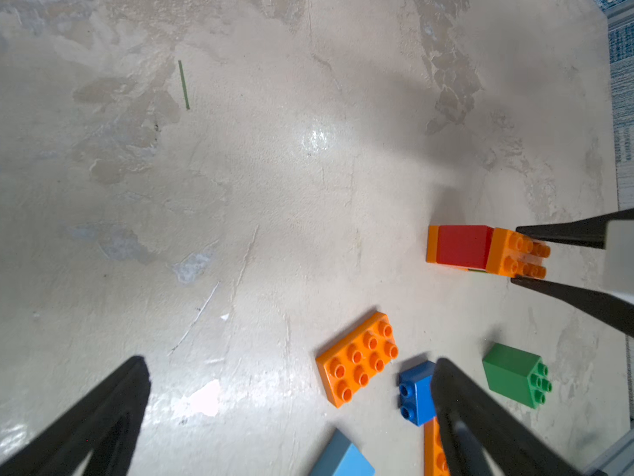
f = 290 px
**If the orange lego brick at pixel (362, 354) and the green brick at pixel (514, 368) were swept leftward together in the camera's view, which of the orange lego brick at pixel (362, 354) or the green brick at pixel (514, 368) would be at the back, liable to be bumped from behind?
Options: the orange lego brick | the green brick**
the green brick

**Suppose a robot must pull the green brick at pixel (514, 368), not push it, so it ends up further off-centre in the image. Which side of the green brick at pixel (514, 368) should the gripper hold, left or right?
Options: left | right**
right

